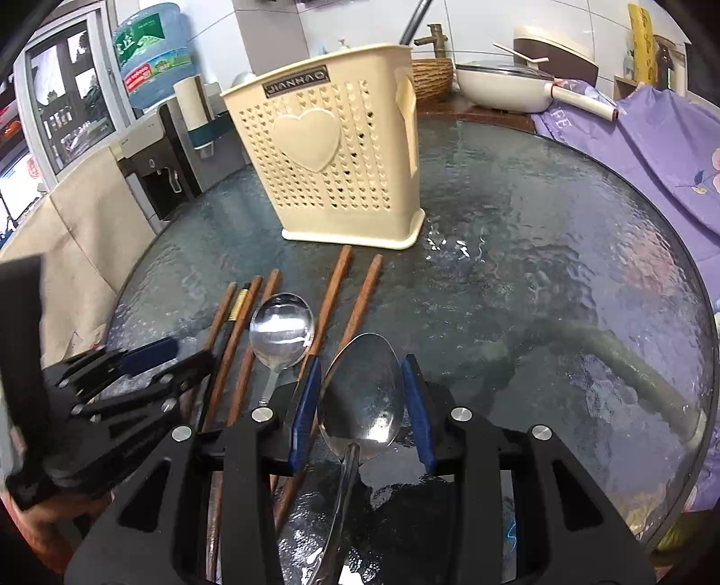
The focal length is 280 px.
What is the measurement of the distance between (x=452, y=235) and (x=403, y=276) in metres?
0.065

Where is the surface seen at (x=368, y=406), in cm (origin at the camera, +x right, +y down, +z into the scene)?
(0.4, 5.1, 11.5)

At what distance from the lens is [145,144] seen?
23.29 inches

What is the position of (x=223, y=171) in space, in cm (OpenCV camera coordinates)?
(-47.7, -41.6, 82.1)

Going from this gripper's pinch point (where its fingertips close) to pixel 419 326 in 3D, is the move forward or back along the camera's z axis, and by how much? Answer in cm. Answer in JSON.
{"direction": "forward", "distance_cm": 4.2}

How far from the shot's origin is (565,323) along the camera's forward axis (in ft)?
0.481

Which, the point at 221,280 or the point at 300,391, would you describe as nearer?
the point at 300,391

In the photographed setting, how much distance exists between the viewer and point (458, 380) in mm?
141

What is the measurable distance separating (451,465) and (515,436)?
23 mm

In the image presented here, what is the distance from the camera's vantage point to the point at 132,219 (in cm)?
76.7

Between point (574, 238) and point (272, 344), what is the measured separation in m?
0.268

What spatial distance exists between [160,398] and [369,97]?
206 mm

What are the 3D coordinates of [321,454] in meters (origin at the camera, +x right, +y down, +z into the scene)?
(-0.020, 0.085, 0.125)

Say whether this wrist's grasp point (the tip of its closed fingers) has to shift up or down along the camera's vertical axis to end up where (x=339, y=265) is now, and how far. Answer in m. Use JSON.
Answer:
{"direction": "up", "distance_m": 0.055}

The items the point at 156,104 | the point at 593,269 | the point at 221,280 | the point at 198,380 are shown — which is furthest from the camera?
the point at 156,104

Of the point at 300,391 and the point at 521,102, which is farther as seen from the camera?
the point at 521,102

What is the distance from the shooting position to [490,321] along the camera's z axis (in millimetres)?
162

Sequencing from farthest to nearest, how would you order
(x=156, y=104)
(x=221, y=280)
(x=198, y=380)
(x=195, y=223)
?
(x=156, y=104)
(x=195, y=223)
(x=221, y=280)
(x=198, y=380)

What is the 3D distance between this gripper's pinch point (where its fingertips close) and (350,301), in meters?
0.073

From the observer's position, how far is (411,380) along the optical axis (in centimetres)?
10.1

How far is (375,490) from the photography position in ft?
0.356

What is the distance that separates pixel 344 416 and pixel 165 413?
0.084m

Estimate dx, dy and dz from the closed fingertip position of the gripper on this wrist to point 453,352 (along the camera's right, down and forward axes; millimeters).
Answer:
(54, 0, 24)

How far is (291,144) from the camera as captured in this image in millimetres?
180

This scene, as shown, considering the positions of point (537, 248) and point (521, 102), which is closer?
point (537, 248)

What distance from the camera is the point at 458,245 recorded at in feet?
0.706

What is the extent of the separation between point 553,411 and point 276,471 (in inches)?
5.50
